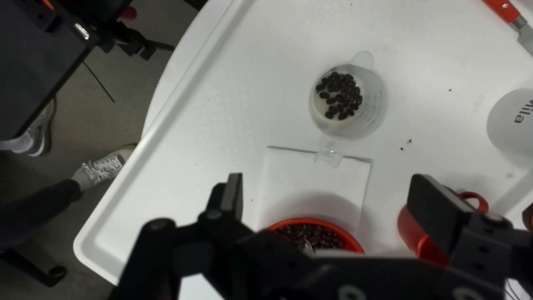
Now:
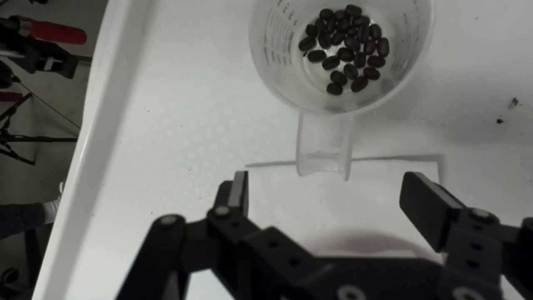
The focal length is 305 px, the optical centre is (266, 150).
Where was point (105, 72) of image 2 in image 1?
[192, 72]
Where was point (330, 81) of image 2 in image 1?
[327, 110]
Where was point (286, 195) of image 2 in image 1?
[288, 167]
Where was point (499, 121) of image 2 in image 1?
[401, 148]
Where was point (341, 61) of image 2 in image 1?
[336, 101]
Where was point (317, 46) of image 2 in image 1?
[325, 90]
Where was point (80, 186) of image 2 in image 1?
[151, 140]
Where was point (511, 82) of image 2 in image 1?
[411, 131]
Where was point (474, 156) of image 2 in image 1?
[387, 163]
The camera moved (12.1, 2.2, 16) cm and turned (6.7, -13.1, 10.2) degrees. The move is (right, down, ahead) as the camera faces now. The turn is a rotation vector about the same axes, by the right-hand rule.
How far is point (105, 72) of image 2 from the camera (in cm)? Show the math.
Match in image 1: (192, 72)
Lens distortion: small
Without the rotation = (192, 72) rotated by (-6.7, 13.1, -10.2) degrees = (255, 118)
Disparity in x = 255 - 105 = 150 px
Pixels from centre = 255 - 266 = -11 px
Depth = (focal length * move right - pixels from centre * move ahead) / disparity = (305 * 12.1 - (-11) * 16) / 150 = (3690.5 - (-176)) / 150 = 3866.5 / 150 = 25.8 cm
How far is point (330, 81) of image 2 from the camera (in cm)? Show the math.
Match in image 1: (327, 110)
Lens distortion: small
Without the rotation = (327, 110) rotated by (-6.7, 13.1, -10.2) degrees = (397, 127)
Disparity in x = 397 - 330 = 67 px
Pixels from centre = 397 - 266 = 131 px
Depth = (focal length * move right - pixels from centre * move ahead) / disparity = (305 * 12.1 - 131 * 16) / 67 = (3690.5 - 2096) / 67 = 1594.5 / 67 = 23.8 cm
